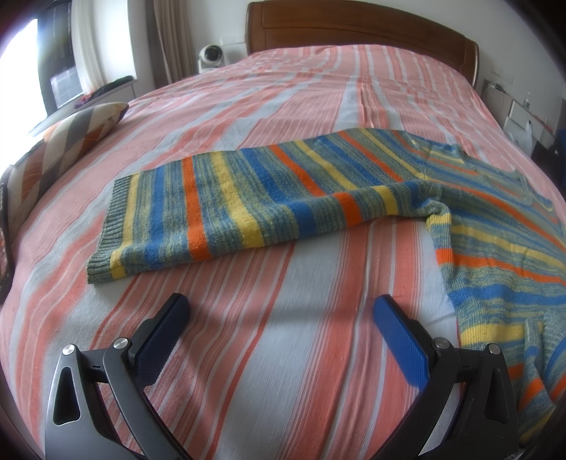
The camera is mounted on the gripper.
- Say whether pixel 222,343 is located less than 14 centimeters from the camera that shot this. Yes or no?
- Yes.
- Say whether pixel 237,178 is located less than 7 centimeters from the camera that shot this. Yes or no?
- No.
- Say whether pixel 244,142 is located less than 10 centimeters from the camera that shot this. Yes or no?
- No.
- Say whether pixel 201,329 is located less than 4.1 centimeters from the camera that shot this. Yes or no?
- No.
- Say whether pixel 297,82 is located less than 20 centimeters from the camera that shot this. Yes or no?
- No.
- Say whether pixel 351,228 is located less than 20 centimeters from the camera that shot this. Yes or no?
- Yes.
